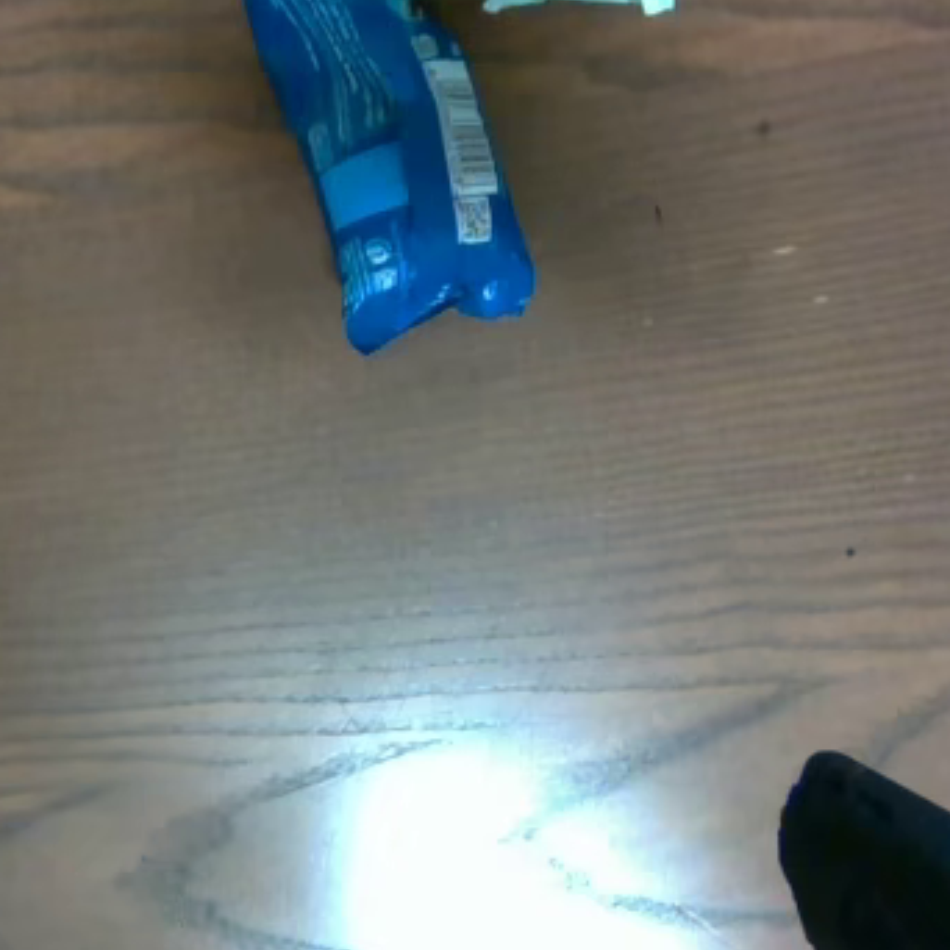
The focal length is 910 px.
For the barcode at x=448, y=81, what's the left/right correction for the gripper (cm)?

It comes to 2.6 cm right.

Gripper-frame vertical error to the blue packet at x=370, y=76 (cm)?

You'd move 6.5 cm up.

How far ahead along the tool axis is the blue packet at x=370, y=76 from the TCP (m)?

0.185 m ahead.

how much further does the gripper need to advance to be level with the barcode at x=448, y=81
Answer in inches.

7.2 in from the fingertips.

